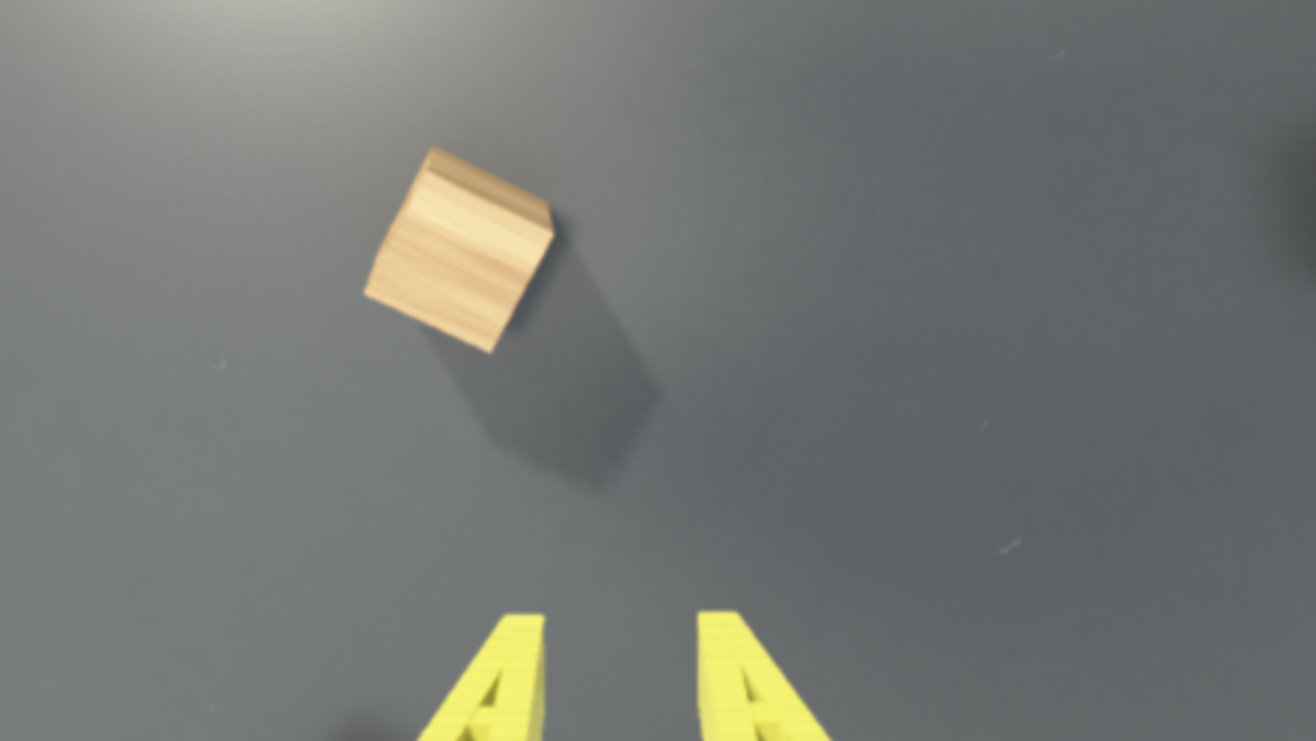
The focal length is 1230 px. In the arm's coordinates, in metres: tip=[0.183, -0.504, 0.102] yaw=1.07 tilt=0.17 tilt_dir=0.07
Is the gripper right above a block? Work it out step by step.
Block: at (461, 251)
Going straight down, the gripper lands at: (546, 233)
Gap right in the image ≈ -0.019 m
Gap up in the image ≈ 0.004 m
Image right, in the arm's axes = (cos(yaw), sin(yaw)) = (cos(1.07), sin(1.07)) = (0.480, 0.877)
Image up, in the arm's axes = (-sin(yaw), cos(yaw)) = (-0.877, 0.480)
Move = gap right × image right + gap up × image up = -0.019 × (0.480, 0.877) + 0.004 × (-0.877, 0.480) = (-0.013, -0.015) m
Goal = tip + move = (0.183, -0.504) + (-0.013, -0.015) = (0.170, -0.519) m
Length of the move = √((-0.013)² + (-0.015)²) = 0.01985 m
Lined up (within 0.02 m)? 0.01985 < 0.02, so yes
